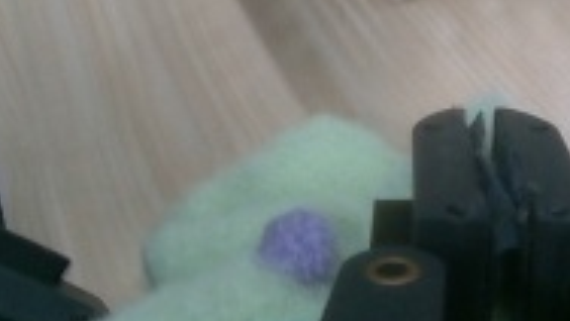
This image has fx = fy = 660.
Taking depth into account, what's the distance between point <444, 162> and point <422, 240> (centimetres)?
Just about 1.4 centimetres.
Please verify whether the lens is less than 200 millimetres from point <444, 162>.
yes
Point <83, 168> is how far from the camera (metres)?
0.224 metres.
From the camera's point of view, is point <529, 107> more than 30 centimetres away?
no
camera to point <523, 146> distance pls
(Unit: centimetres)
Its depth is about 8.6 centimetres.
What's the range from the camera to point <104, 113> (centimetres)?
Approximately 22.9 centimetres.
